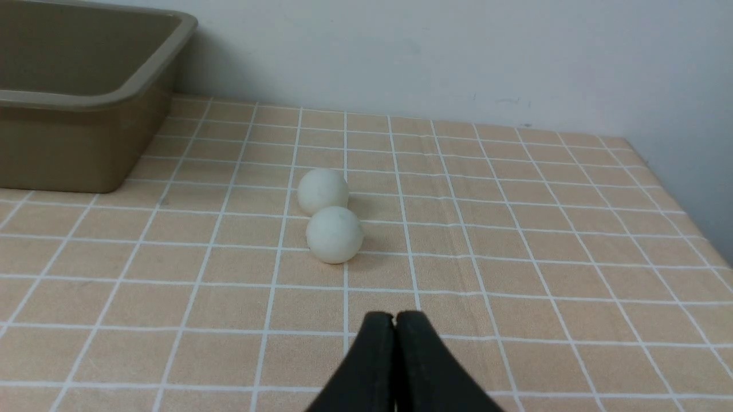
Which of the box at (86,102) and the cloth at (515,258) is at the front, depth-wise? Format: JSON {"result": "box"}
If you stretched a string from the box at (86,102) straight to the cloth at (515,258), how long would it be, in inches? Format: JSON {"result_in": 12.4}
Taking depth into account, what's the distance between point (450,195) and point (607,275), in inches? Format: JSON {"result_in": 5.6}
